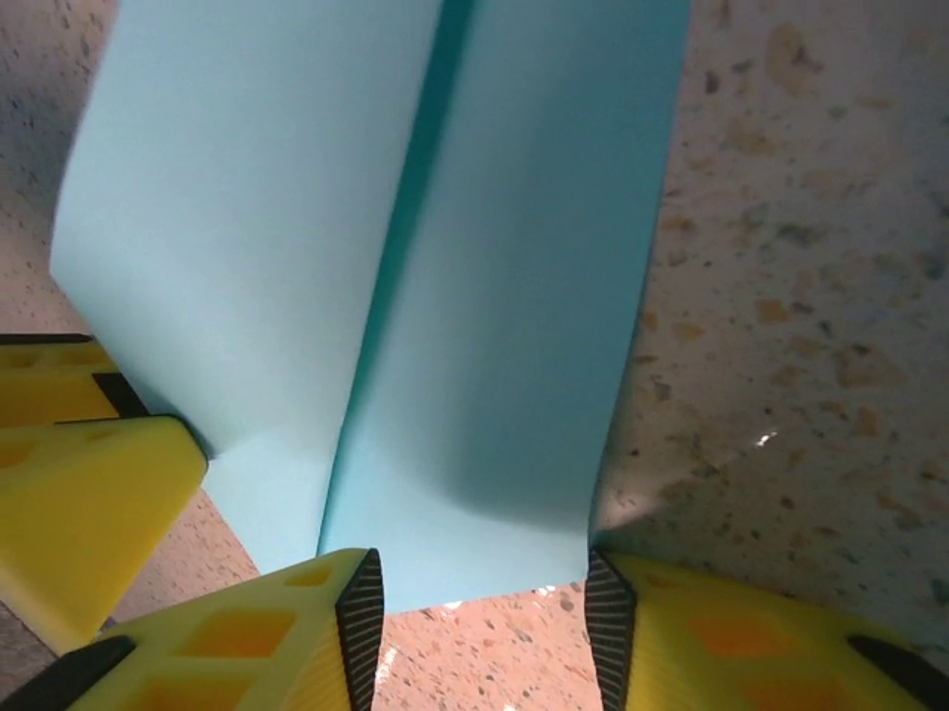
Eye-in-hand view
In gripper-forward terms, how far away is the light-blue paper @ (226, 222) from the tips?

0.041 meters

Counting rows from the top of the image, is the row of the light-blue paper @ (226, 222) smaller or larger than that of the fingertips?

smaller

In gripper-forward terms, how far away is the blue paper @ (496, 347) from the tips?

0.010 meters

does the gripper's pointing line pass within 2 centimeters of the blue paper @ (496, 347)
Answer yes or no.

no

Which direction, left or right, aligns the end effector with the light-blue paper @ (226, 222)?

left

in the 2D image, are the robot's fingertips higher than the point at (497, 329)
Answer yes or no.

no

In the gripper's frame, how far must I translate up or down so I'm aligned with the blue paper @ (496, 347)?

up 0.036 meters

